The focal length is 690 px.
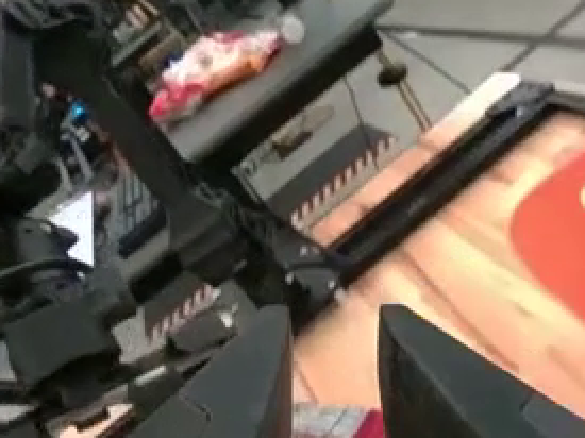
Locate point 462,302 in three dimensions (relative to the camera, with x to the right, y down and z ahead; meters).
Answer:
(0.150, 0.074, 0.611)

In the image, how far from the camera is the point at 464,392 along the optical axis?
7.6cm

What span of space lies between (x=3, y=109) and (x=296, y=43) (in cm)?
72.1

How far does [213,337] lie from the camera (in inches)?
15.82

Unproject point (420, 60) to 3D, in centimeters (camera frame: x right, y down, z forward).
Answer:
(70.2, -87.4, 380.5)

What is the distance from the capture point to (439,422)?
0.268 feet

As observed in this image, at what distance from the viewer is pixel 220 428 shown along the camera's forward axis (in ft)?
0.22

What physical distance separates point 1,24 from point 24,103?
10.0cm

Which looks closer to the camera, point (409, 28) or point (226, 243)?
point (226, 243)

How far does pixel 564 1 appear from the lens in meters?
3.27

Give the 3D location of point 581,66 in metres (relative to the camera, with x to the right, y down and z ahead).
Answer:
(1.128, -0.594, 2.697)

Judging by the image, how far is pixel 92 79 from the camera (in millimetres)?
641

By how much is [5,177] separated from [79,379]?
13.0cm

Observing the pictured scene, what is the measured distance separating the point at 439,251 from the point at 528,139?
17.3 centimetres

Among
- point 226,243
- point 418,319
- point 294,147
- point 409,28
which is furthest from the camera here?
point 409,28

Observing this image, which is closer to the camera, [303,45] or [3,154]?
[3,154]

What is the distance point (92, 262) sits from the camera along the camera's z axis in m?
1.09

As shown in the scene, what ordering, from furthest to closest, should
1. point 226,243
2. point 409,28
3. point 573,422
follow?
point 409,28, point 226,243, point 573,422

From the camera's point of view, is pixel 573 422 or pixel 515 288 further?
pixel 515 288

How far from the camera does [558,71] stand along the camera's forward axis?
276.4 cm

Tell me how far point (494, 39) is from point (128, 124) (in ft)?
10.21

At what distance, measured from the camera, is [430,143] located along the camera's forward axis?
86.8 cm

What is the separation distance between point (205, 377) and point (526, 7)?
12.365 feet
